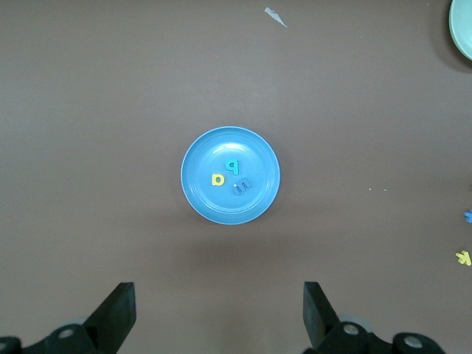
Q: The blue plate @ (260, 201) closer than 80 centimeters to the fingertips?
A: yes
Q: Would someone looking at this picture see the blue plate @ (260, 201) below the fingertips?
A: no
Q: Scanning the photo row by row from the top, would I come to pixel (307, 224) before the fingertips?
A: yes
